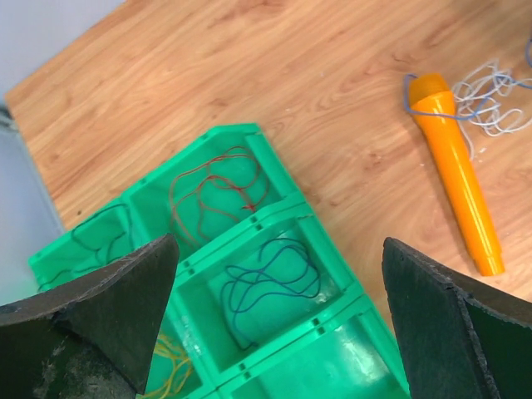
Is the orange marker sitting left or right of the fingertips? right
Before grasping the green divided tray at pixel (251, 326), should you move the gripper right? (yes/no) no
How far is it, along the gripper's heading, from the fingertips to the orange marker? 262 millimetres
